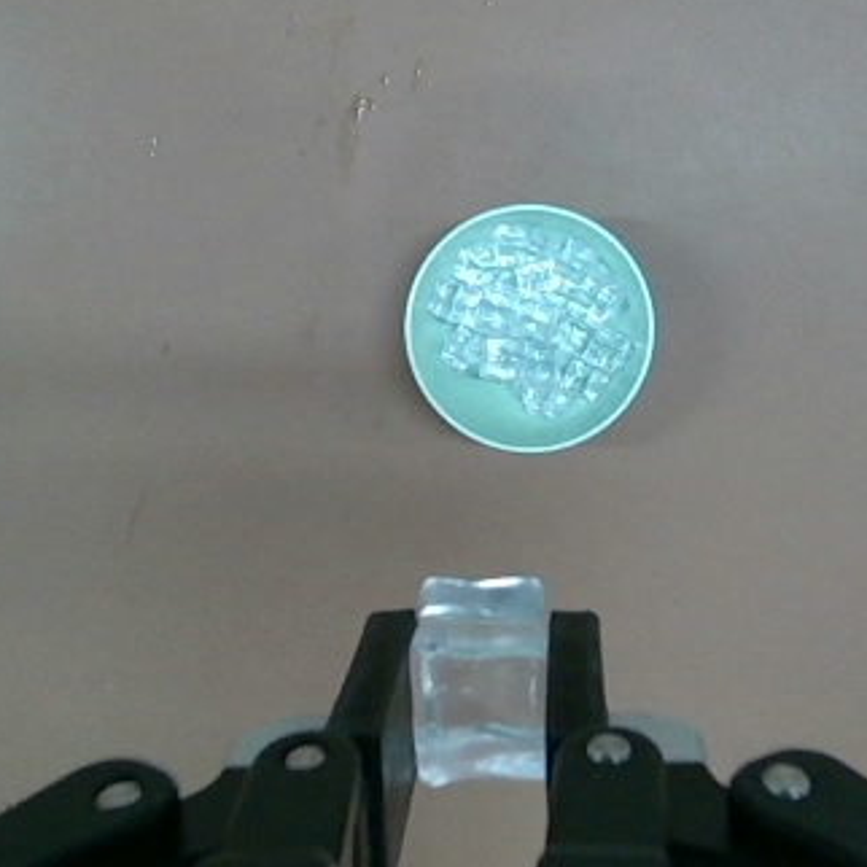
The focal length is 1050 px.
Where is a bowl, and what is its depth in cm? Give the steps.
Pixel: (480, 407)
Endpoints: (405, 328), (652, 328)
Span in pixels = 652 - 405 = 247 px
Actual span ~ 13.7 cm
Depth = focal length * actual span / span in pixels = 1050 * 13.7 / 247 = 58.2 cm
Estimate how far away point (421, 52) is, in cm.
60.7
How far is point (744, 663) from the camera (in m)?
0.628
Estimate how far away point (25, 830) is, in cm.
10.3
